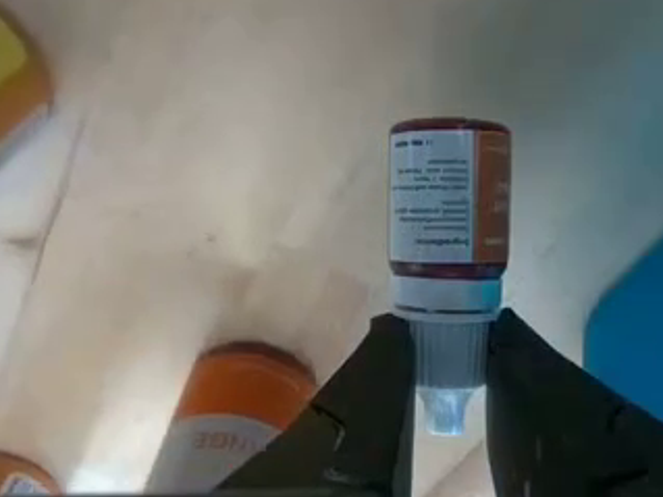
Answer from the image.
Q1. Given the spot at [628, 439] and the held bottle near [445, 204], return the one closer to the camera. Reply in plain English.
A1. Out of the spot at [628, 439] and the held bottle near [445, 204], closest to the camera is the spot at [628, 439].

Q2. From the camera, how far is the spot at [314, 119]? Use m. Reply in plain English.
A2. The camera sees the spot at [314, 119] at a depth of 0.131 m.

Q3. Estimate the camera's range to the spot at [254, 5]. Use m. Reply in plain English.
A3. Along the camera's viewing axis, the spot at [254, 5] is 0.119 m out.

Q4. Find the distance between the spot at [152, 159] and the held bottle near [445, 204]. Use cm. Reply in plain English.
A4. The straight-line distance between the spot at [152, 159] and the held bottle near [445, 204] is 7.1 cm.

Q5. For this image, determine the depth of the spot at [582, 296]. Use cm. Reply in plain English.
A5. Along the camera's viewing axis, the spot at [582, 296] is 14.7 cm out.

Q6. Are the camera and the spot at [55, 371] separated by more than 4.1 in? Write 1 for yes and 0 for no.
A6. 1

